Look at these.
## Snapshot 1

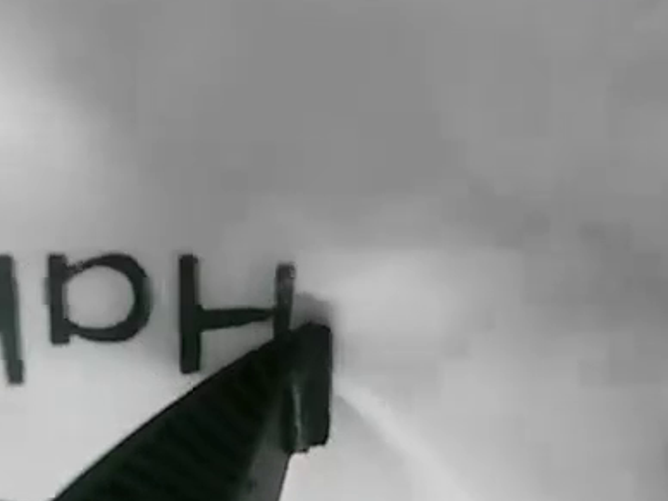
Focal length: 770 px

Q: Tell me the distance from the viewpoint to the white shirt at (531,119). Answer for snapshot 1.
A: 111 mm
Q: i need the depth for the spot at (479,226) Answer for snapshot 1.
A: 116 mm
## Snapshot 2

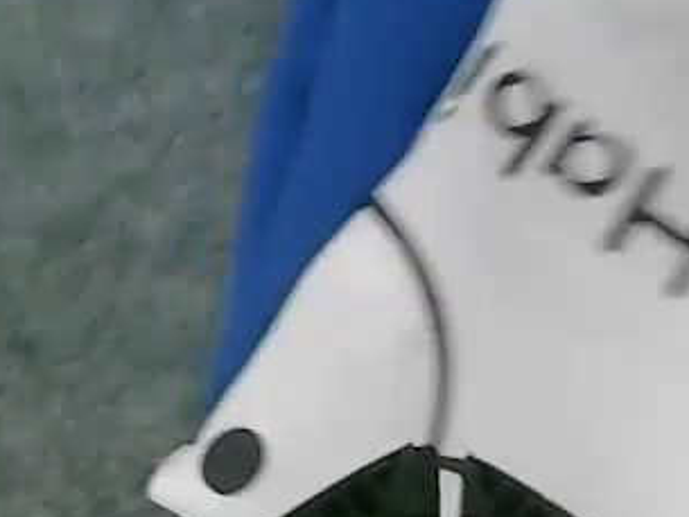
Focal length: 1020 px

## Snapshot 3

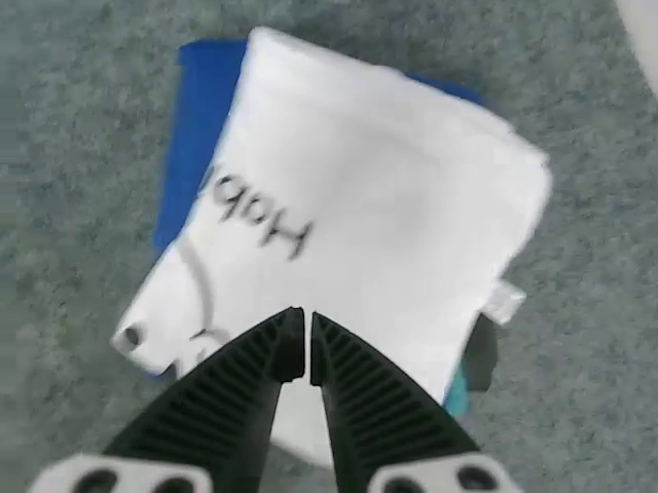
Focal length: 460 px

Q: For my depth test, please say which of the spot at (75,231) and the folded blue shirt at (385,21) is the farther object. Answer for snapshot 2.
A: The spot at (75,231)
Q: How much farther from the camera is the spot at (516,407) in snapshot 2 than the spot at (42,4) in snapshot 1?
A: 89 mm
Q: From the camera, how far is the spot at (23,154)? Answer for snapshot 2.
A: 243 mm
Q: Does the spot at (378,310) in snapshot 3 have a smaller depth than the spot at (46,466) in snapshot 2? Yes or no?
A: Yes
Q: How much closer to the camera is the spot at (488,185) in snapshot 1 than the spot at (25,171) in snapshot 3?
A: 125 mm
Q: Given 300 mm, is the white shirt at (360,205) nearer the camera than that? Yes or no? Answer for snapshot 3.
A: Yes
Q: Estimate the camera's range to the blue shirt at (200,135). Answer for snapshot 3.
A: 222 mm
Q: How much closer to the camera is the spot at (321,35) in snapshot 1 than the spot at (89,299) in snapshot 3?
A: 138 mm
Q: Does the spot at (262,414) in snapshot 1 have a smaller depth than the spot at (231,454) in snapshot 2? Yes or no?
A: Yes
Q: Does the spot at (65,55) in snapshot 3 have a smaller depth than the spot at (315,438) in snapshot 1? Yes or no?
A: No
